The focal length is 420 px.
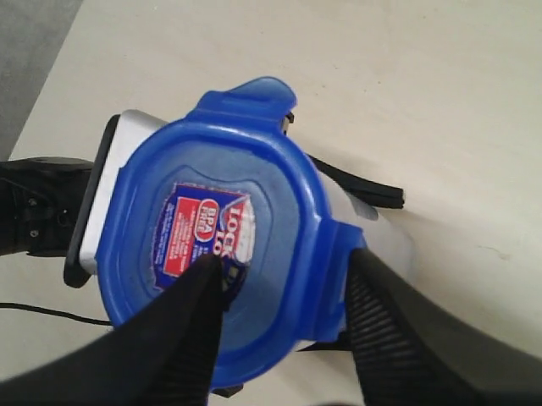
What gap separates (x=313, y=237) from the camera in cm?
10.5

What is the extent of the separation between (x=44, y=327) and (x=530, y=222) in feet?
1.431

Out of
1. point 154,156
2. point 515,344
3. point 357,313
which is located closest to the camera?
point 357,313

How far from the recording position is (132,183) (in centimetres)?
13.9

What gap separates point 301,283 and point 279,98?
5.5 centimetres

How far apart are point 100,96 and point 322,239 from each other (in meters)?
0.414

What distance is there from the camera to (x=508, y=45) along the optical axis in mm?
251

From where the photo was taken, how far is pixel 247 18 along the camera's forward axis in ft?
1.193

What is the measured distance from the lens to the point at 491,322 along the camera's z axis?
0.748 ft

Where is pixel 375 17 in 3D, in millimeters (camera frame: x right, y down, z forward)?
(75, -120, 300)

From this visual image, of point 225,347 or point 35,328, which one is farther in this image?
point 35,328

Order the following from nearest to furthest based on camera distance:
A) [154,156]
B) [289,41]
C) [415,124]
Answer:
[154,156]
[415,124]
[289,41]

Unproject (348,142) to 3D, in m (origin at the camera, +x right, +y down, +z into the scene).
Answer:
(0.055, -0.030, 0.292)

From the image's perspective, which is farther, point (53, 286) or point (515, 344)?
point (53, 286)

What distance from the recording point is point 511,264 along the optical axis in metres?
0.228

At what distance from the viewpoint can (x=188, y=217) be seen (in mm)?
126

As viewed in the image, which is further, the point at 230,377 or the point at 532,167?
the point at 532,167

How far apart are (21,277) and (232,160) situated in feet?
1.454

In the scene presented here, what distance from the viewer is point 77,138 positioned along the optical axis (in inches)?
18.14

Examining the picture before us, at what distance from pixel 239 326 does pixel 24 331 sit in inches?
16.92

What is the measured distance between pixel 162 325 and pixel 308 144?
0.244 metres

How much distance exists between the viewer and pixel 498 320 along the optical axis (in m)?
0.226

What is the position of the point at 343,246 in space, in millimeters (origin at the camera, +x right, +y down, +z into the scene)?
(20, 17, 113)
